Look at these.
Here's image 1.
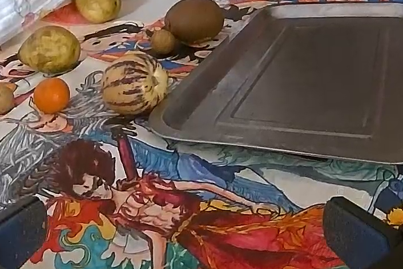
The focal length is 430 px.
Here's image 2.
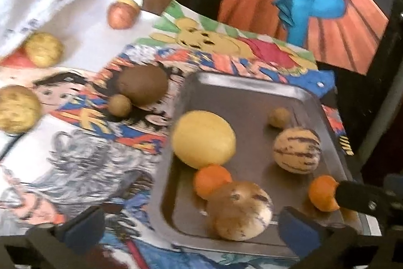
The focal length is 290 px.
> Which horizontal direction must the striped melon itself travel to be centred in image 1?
Right
